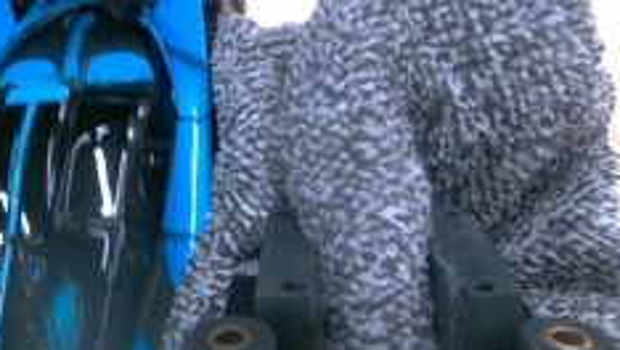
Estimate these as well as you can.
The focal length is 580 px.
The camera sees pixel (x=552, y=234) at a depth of 8.7 cm.
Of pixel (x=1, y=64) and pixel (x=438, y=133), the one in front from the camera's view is pixel (x=438, y=133).
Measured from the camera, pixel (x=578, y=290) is 8.5 cm away.
